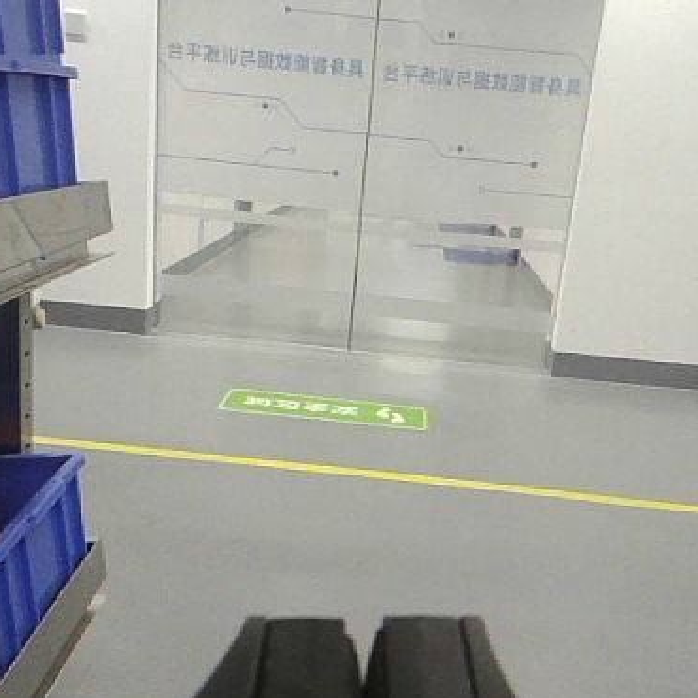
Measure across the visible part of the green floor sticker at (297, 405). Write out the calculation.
Actual size: about 76.3 cm
Endpoints: (224, 398), (428, 419)
Size in the image = sqrt((428 - 224)^2 + (419 - 398)^2) = 205 px
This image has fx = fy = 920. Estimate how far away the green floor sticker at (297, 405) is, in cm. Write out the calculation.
Distance = focal length * actual size / size in the image = 920 * 76.3 / 205 = 342.4 cm
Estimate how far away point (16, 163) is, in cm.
105.1
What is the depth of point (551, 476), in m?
2.941
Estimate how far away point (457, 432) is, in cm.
326.2
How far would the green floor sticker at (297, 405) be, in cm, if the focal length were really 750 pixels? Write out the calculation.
Distance = focal length * actual size / size in the image = 750 * 76.3 / 205 = 279.1 cm
